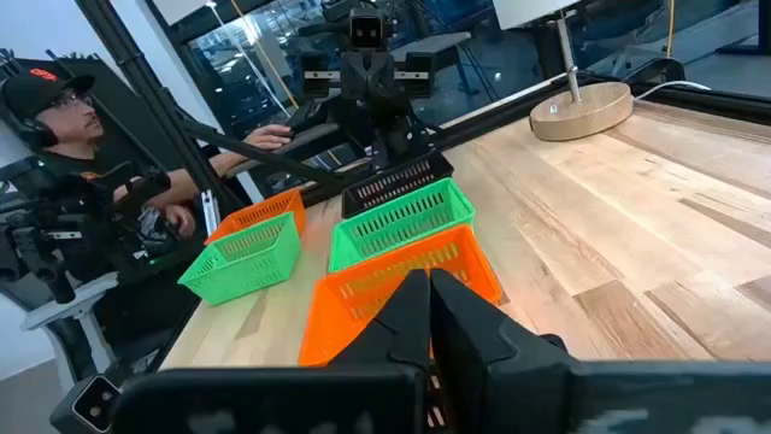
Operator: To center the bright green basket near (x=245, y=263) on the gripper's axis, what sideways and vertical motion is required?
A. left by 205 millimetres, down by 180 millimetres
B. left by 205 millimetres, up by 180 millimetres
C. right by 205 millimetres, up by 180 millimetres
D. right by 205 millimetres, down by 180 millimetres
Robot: A. left by 205 millimetres, down by 180 millimetres
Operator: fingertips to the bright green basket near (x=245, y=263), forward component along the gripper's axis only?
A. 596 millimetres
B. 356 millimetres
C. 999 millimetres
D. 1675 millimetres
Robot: B. 356 millimetres
